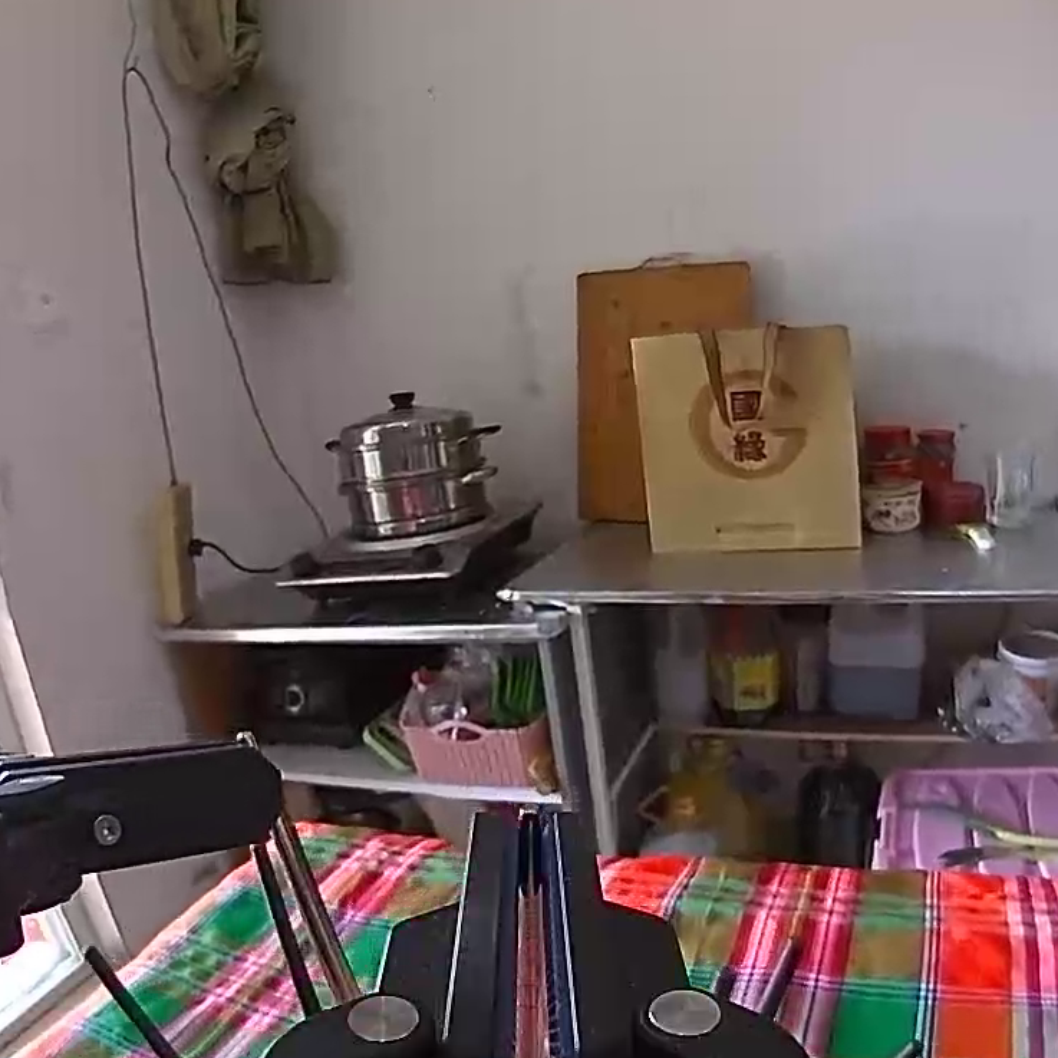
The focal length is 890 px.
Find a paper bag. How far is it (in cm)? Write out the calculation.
Pixel: (744, 417)
Edge pixels: (642, 450), (856, 432)
Size in the image = sqrt((856 - 642)^2 + (450 - 432)^2) = 215 px
Real size ≈ 30.6 cm
Distance = focal length * real size / size in the image = 890 * 30.6 / 215 = 126.7 cm
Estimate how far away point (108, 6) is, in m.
1.163
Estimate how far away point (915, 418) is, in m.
1.330
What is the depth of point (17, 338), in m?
1.153
